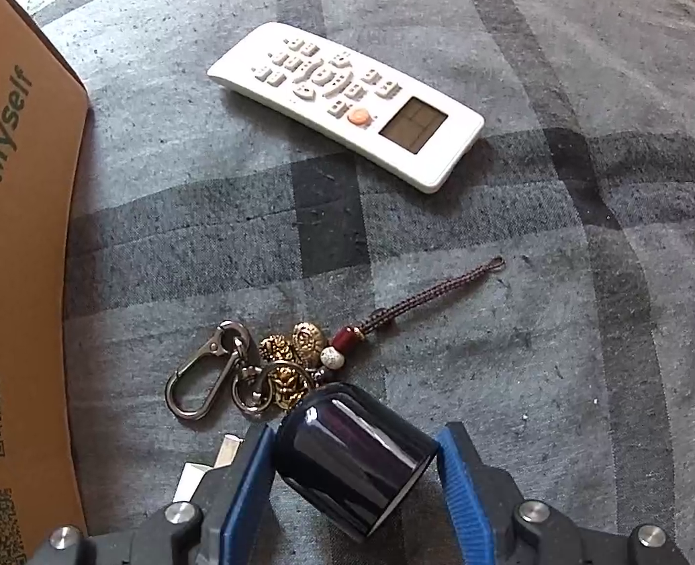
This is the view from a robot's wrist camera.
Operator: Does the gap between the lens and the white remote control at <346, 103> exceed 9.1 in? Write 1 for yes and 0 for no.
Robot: 0
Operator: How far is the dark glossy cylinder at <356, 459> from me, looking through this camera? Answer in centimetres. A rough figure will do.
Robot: 10 cm.
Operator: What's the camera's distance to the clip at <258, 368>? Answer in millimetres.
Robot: 151 mm.
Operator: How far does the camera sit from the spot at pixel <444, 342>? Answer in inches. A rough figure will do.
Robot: 6 in.
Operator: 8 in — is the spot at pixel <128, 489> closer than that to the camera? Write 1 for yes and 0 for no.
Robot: 1
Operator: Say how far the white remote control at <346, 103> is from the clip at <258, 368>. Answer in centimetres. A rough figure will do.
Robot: 12 cm.
